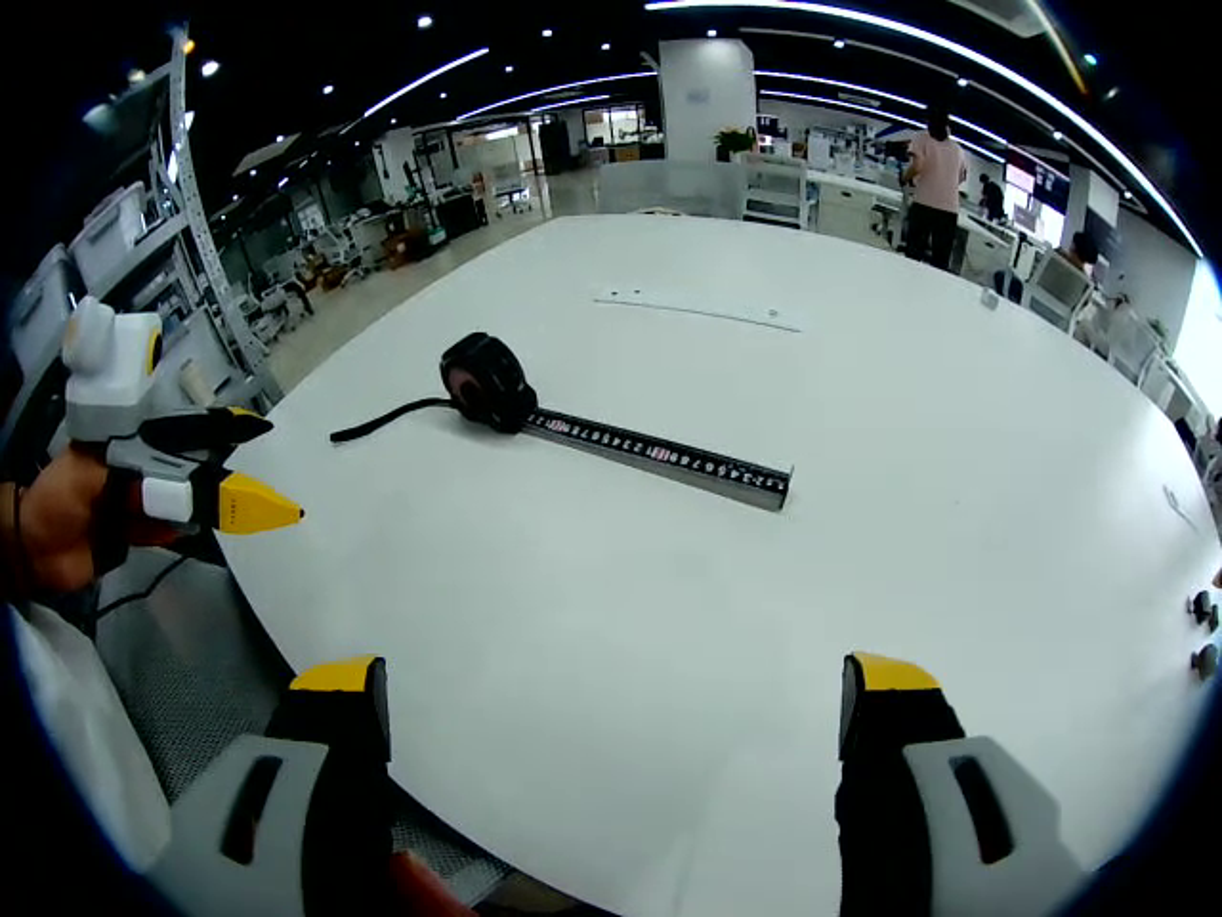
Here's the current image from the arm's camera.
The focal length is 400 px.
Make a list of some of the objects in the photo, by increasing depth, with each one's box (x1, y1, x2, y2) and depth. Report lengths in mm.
white desk: [223, 216, 1220, 917], 213 mm
black tape measure: [330, 332, 790, 510], 332 mm
office chair: [596, 160, 745, 220], 972 mm
white desk: [808, 168, 903, 208], 2387 mm

